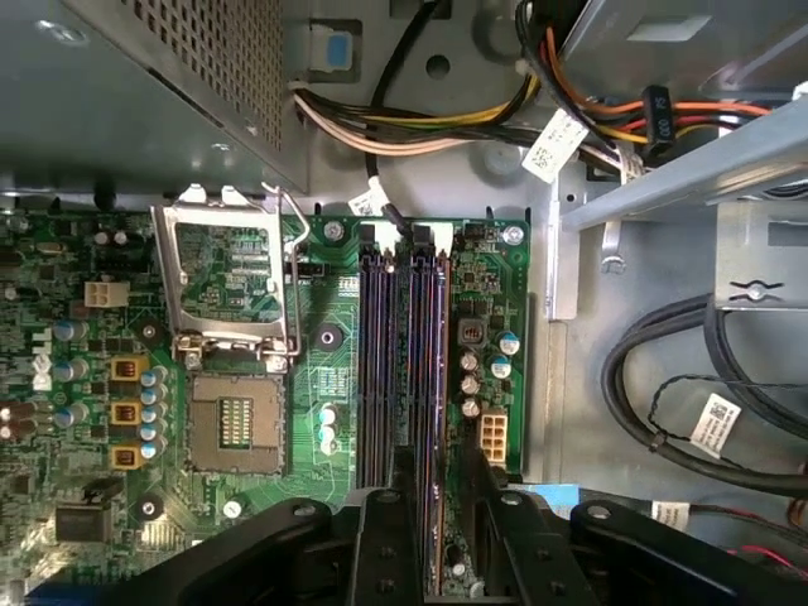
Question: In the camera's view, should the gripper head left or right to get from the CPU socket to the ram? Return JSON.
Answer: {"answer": "right"}

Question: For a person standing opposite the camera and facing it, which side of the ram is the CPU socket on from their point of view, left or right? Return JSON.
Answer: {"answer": "right"}

